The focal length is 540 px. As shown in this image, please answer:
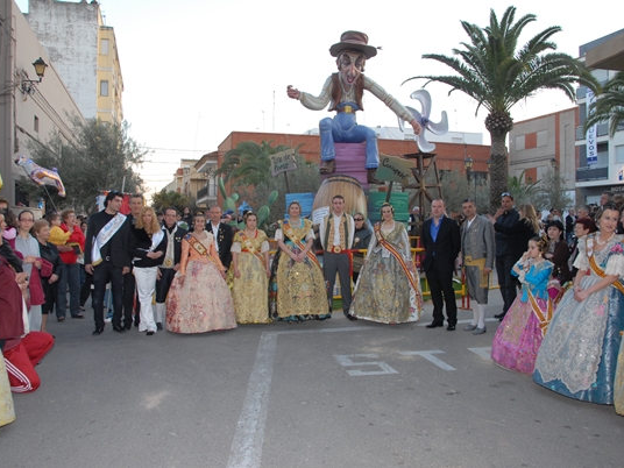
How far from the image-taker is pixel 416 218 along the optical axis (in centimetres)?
1740

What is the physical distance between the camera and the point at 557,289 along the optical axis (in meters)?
5.60

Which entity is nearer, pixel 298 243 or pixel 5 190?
pixel 298 243

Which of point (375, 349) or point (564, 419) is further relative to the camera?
point (375, 349)

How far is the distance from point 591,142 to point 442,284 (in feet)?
128

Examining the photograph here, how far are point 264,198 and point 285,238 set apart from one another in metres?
17.3

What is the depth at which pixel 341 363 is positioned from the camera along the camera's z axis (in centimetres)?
578

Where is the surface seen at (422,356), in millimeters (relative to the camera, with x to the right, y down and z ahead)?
(1229, 1372, 6068)

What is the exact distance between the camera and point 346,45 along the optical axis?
1193 centimetres

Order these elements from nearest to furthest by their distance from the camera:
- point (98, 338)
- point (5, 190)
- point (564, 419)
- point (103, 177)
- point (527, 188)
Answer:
point (564, 419), point (98, 338), point (5, 190), point (103, 177), point (527, 188)

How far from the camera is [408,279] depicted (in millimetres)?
7954

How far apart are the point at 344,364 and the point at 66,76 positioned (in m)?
41.3

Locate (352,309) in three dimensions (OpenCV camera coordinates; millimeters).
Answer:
(618, 1154, 8350)

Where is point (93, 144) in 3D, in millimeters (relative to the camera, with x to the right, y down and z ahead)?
(-8327, -3396, 20753)

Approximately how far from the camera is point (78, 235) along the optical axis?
9650 millimetres

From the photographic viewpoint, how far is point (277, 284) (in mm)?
8220

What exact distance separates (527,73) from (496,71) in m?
1.15

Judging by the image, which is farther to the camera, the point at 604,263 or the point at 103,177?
the point at 103,177

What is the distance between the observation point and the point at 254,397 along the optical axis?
4.68 metres

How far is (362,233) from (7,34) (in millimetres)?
13452

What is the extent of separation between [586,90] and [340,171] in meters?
36.5

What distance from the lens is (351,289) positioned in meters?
8.84

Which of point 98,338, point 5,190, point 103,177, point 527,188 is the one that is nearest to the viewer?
point 98,338
